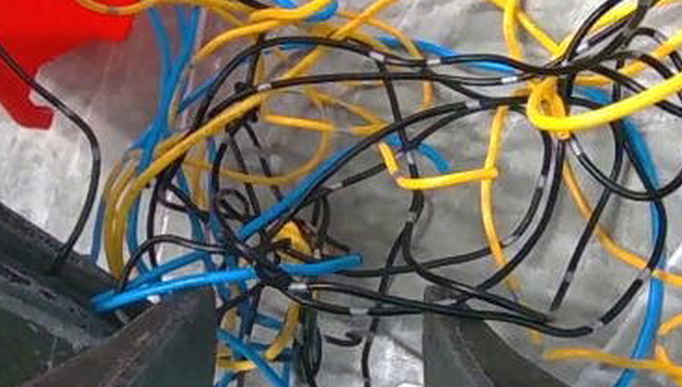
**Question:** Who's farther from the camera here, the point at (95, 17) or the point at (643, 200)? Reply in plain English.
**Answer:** The point at (95, 17), I'd say.

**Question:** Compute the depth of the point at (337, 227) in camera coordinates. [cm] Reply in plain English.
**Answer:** Close to 18.9 cm.

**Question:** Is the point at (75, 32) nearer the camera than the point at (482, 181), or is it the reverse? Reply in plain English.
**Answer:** That's the point at (482, 181).

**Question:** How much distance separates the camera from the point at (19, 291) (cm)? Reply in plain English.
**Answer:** Roughly 13.3 cm from the viewpoint.

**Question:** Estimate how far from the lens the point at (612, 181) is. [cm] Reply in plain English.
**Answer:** Depth: 15.1 cm.

